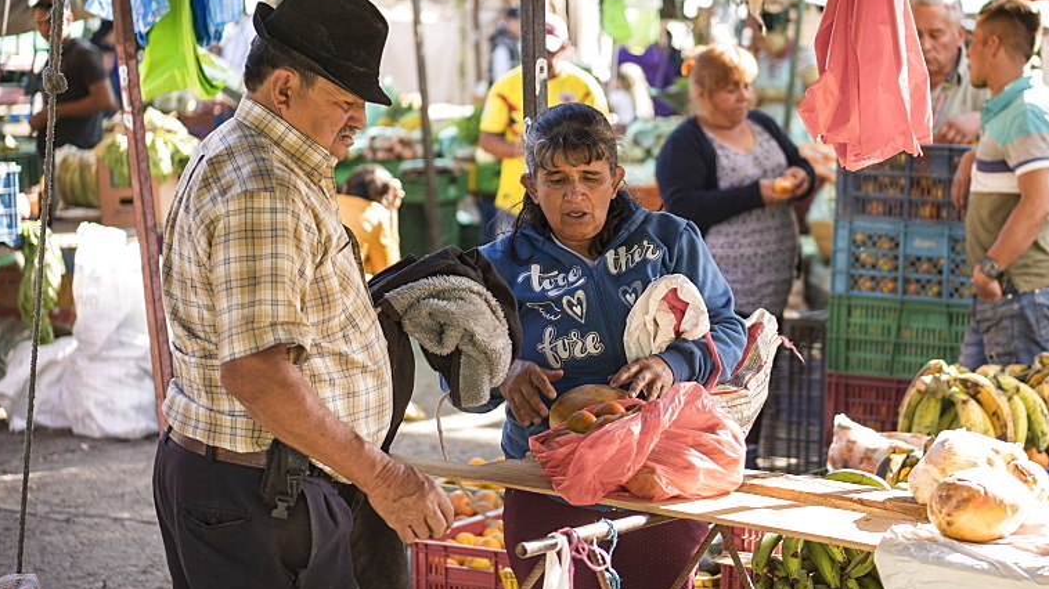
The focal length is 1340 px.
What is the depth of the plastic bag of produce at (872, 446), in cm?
448.0
